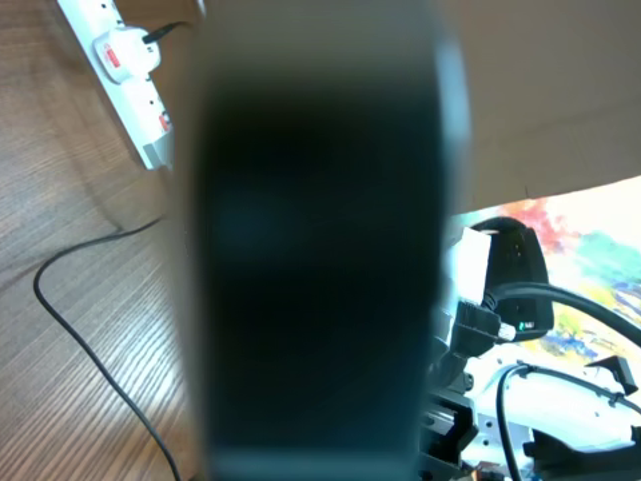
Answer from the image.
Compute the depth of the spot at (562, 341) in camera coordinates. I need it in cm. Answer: 271.5 cm.
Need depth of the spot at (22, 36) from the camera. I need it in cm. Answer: 38.6 cm.
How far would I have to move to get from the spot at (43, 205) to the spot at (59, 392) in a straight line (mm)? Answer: 163 mm.
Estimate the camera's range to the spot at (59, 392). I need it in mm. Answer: 361 mm.
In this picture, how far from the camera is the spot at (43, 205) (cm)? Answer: 37.7 cm.
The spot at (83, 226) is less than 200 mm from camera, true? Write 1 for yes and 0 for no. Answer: 0
